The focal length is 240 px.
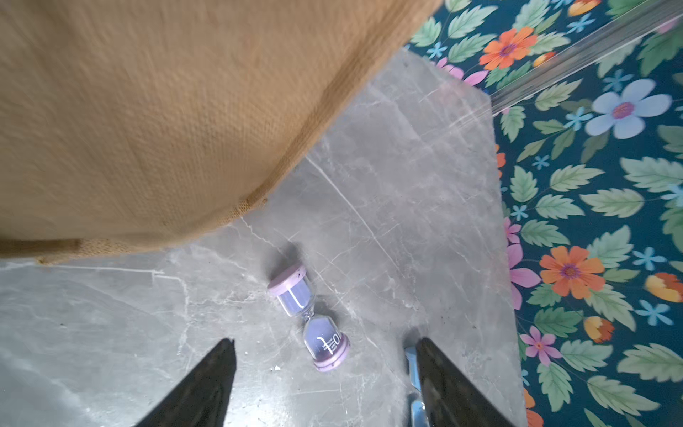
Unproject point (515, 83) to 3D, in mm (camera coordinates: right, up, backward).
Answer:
(410, 271, -525)

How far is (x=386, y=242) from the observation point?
34.4 centimetres

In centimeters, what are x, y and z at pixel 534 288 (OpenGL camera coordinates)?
(41.7, -14.2, -48.7)

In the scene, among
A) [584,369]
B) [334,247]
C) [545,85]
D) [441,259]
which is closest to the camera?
[334,247]

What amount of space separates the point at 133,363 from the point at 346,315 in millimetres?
210

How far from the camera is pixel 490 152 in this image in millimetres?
508

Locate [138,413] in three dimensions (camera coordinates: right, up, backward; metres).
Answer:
(-0.161, -0.157, -0.200)

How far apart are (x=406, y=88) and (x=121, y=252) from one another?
450mm

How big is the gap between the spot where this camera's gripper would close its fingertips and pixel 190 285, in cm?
19.3

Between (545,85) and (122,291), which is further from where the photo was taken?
(545,85)

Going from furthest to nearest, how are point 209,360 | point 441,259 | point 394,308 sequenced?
point 441,259 → point 394,308 → point 209,360

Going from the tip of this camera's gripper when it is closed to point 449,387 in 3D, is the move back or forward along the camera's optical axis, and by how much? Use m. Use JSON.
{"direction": "back", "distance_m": 0.022}

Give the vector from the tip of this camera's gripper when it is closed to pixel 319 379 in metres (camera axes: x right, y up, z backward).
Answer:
(-0.012, -0.124, -0.174)

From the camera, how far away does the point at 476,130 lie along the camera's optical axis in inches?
19.57

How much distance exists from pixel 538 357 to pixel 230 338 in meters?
0.575

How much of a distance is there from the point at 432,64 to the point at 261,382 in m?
0.559

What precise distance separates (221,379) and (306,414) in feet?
0.765

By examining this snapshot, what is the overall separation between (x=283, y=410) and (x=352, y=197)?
24.3 cm

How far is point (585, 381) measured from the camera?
40.9 centimetres

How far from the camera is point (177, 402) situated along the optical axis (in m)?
0.063

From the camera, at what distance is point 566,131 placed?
46.4 centimetres

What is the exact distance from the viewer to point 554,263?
0.464m

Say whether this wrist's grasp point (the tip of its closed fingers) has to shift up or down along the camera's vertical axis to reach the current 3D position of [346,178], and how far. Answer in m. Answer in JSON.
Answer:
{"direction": "up", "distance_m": 0.098}

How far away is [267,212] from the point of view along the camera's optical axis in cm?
27.7

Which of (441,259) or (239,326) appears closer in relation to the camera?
(239,326)

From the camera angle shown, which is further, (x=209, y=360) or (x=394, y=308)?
(x=394, y=308)

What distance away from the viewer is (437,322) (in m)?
0.361
